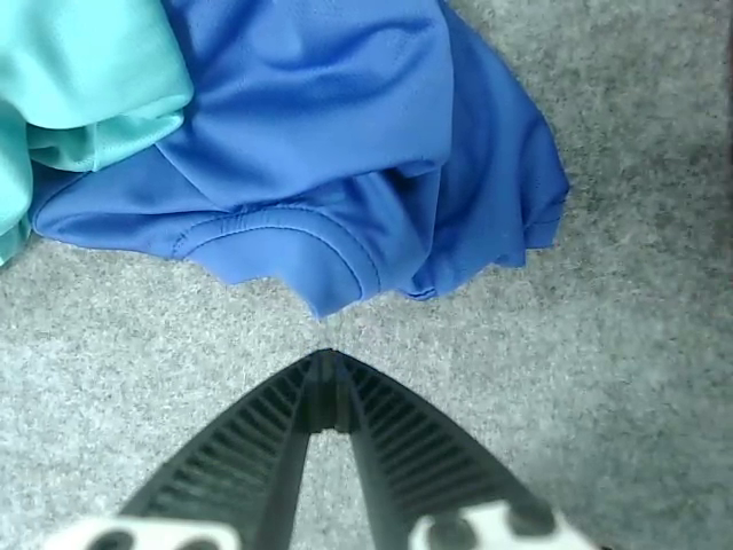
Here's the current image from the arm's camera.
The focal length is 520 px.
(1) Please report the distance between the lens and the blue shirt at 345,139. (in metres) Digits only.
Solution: 0.157
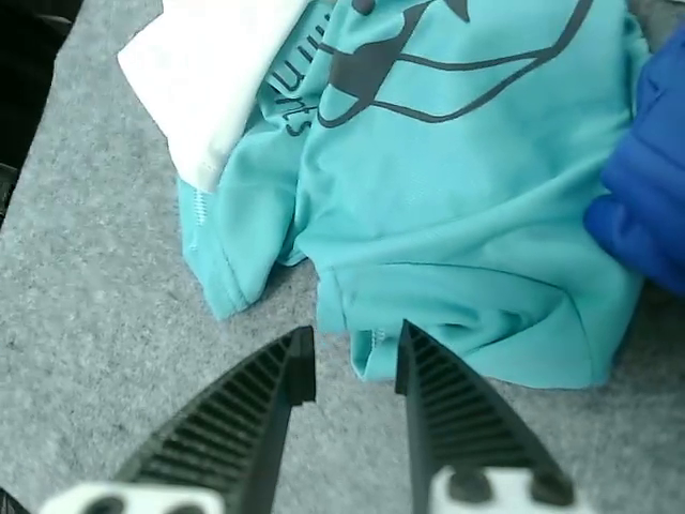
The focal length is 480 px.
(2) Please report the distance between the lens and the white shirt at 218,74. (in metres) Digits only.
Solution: 0.226
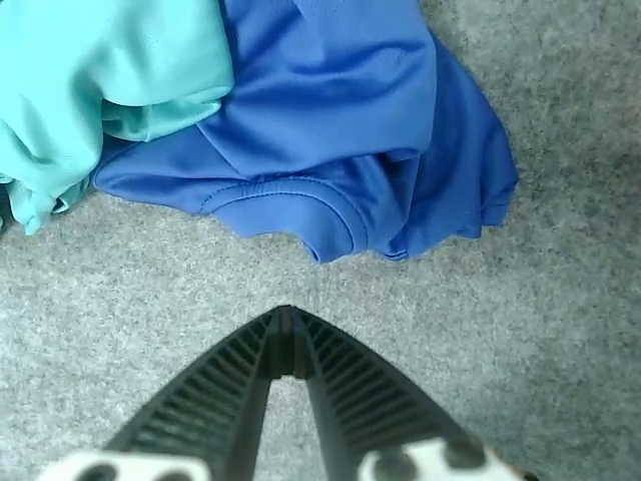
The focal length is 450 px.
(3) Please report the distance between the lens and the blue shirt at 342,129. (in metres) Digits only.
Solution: 0.181
